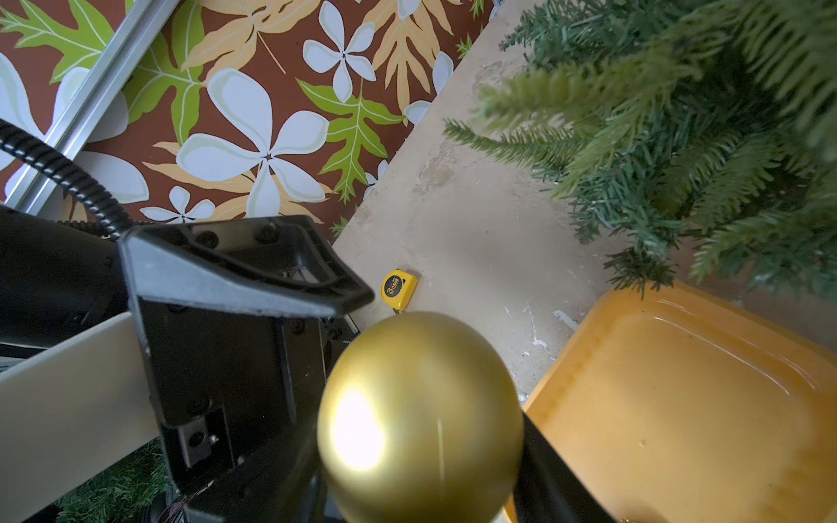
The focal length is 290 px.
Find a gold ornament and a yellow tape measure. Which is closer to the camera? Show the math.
Gold ornament: pixel (420, 423), depth ≈ 6.4 cm
Yellow tape measure: pixel (399, 284), depth ≈ 47.6 cm
Depths: 6.4 < 47.6
Answer: gold ornament
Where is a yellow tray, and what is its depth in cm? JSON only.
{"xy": [681, 404], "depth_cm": 26.4}
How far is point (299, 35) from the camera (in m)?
0.503
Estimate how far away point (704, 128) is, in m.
0.157
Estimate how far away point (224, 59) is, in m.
0.459
